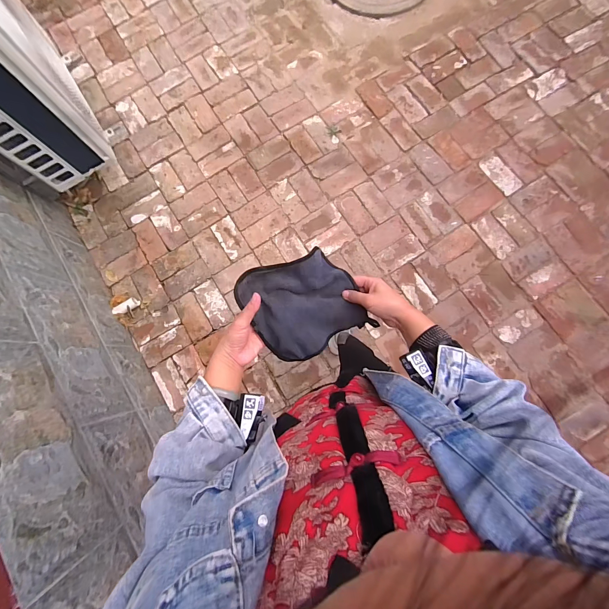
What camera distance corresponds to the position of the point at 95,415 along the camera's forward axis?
1024 mm

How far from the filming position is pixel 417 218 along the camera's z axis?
5.180 feet

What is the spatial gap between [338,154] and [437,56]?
2.804ft

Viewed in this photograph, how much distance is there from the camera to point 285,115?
1.737 m

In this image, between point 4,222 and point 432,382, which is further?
point 4,222

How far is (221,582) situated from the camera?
0.201m

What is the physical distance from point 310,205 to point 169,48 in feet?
4.364

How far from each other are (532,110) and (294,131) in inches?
52.59

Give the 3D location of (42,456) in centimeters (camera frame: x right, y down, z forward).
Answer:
(-66.3, 38.3, 77.7)

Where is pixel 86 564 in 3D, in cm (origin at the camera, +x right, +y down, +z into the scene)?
(-52.2, 62.3, 73.7)

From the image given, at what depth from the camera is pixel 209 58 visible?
5.905ft

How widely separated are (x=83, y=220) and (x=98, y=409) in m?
1.094

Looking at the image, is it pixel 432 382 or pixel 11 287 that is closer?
pixel 432 382

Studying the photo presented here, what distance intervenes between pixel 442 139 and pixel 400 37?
0.733 metres

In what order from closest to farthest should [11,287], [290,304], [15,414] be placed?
[290,304]
[15,414]
[11,287]

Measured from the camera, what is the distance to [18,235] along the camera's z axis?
3.827 ft

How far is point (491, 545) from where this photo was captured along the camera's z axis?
20.2 centimetres

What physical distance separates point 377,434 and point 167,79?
2.228 m

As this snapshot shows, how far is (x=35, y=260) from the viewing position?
1.176m

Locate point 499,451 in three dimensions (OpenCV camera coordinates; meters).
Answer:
(0.161, 0.122, 0.254)

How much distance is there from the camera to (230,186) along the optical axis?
1.645m

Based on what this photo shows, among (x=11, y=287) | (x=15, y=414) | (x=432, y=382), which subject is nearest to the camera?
(x=432, y=382)
